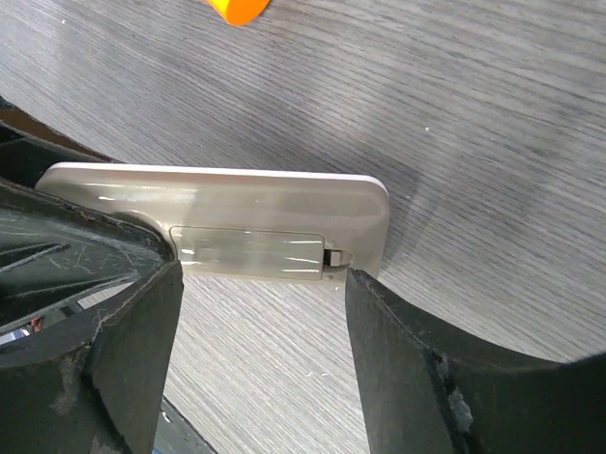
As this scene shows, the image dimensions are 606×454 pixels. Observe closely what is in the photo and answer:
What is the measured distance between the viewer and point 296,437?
23.2cm

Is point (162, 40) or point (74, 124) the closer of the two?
point (162, 40)

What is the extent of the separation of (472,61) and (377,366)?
10.0 centimetres

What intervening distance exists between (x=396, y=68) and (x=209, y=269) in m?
0.101

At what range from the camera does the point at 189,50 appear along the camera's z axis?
202 millimetres

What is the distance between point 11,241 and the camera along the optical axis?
0.450ft

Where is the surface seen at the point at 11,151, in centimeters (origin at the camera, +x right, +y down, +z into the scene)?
(-11.2, -2.9, 15.1)

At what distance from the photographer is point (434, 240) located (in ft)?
0.528

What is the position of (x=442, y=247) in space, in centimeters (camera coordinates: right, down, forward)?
(5.1, 0.8, 16.0)

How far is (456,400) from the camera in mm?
64

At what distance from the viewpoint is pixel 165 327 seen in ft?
0.410

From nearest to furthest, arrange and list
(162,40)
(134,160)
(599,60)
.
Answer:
(599,60) < (162,40) < (134,160)

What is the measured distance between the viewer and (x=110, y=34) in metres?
0.231

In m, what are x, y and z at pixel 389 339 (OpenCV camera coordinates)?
(0.019, 0.026, 0.097)

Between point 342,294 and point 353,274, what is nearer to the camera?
point 353,274

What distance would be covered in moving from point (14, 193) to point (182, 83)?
107 mm

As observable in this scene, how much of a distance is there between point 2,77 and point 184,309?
0.815 feet

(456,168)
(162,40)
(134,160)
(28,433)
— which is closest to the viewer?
(28,433)

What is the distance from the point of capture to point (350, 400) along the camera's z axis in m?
0.203

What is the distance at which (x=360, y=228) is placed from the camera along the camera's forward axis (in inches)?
5.82

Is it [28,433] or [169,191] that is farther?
[169,191]

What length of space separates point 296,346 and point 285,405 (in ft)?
0.136
